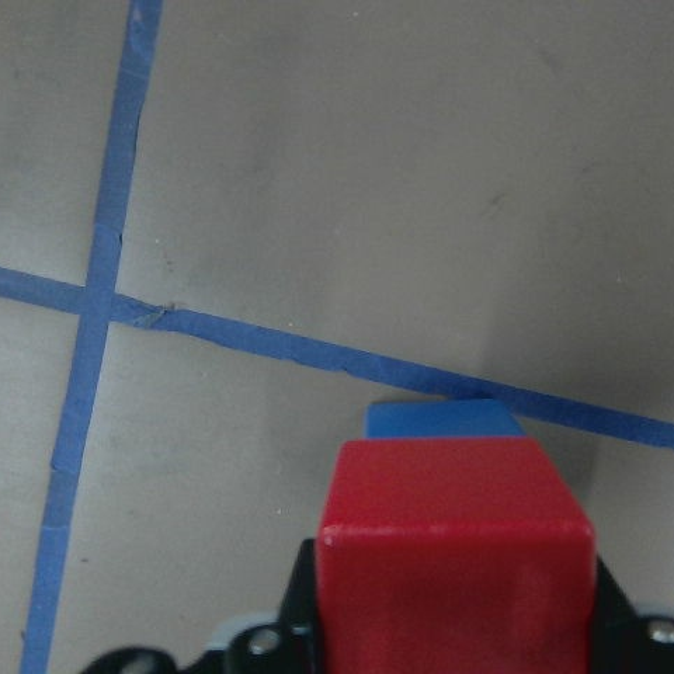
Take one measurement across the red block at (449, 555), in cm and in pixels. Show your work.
Real span ~ 5.1 cm
Endpoints: (316, 555), (594, 555)
Apparent span = 594 - 316 = 278 px
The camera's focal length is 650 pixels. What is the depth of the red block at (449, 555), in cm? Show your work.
Distance = focal length * real span / apparent span = 650 * 5.1 / 278 = 11.9 cm
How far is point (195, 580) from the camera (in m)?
0.24
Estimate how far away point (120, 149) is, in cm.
21.3
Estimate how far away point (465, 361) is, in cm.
22.9
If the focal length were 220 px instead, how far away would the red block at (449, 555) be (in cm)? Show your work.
Distance = focal length * real span / apparent span = 220 * 5.1 / 278 = 4.0 cm
